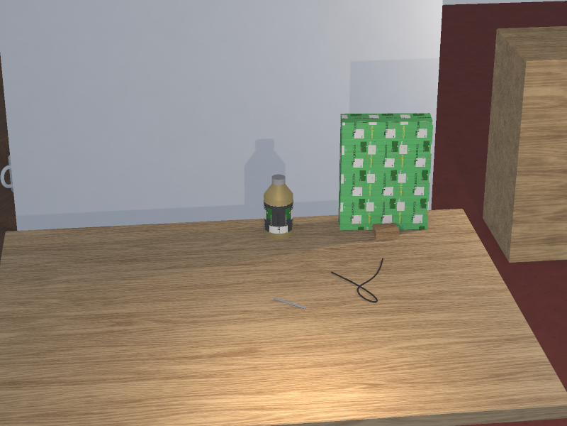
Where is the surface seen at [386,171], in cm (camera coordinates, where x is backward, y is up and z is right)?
(-285.6, 9.1, 22.7)

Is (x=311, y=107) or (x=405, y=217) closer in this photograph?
(x=405, y=217)

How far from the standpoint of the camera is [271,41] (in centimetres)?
315.5

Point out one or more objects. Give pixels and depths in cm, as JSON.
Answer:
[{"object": "bottle", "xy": [278, 209], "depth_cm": 284.2}]

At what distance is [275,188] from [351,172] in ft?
0.562

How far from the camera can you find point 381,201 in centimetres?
288.7

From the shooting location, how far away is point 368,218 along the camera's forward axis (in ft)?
9.527

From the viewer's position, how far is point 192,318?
256.0cm

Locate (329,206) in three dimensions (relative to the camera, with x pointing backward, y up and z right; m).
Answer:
(-3.364, 0.016, 0.118)

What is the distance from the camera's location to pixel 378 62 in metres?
3.209

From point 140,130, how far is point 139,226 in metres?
0.365

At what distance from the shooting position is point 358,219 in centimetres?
290.4

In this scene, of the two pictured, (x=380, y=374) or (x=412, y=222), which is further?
(x=412, y=222)

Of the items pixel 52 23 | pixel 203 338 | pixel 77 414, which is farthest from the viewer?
pixel 52 23

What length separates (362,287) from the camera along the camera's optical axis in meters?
2.670

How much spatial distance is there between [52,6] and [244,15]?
0.455 meters

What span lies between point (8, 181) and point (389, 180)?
1.199 metres

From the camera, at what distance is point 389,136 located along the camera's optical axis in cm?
282.1
